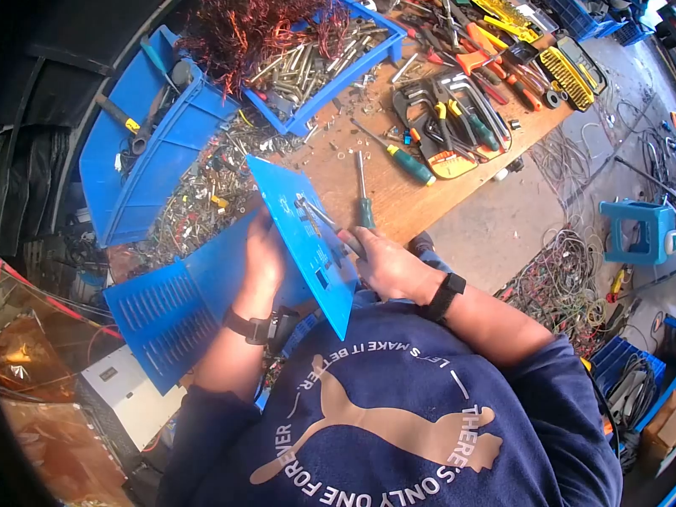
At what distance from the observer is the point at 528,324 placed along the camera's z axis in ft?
0.728

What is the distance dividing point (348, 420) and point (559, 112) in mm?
722

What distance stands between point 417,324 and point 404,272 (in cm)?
6.7

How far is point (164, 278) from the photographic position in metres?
0.484

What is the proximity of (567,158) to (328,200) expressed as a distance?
135.0cm

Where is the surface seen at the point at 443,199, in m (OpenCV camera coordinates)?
(0.205, -0.107, 0.472)

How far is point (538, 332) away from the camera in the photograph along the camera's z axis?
212 millimetres

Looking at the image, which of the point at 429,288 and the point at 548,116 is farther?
the point at 548,116

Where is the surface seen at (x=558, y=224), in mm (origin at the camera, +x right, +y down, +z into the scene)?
(1119, -151, 967)

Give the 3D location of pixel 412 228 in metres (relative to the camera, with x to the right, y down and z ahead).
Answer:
(0.146, -0.049, 0.491)

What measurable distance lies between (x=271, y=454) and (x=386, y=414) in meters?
0.104

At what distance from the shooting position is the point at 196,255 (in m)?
0.562

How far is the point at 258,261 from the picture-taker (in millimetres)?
298

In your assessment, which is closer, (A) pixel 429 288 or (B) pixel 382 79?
(A) pixel 429 288

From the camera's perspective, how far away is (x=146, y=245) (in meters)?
0.598

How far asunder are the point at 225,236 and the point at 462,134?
0.547m

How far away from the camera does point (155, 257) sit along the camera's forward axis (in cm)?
59.9

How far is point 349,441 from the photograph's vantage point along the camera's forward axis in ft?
0.555

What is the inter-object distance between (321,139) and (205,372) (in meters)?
0.460

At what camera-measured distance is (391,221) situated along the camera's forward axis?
0.496 meters
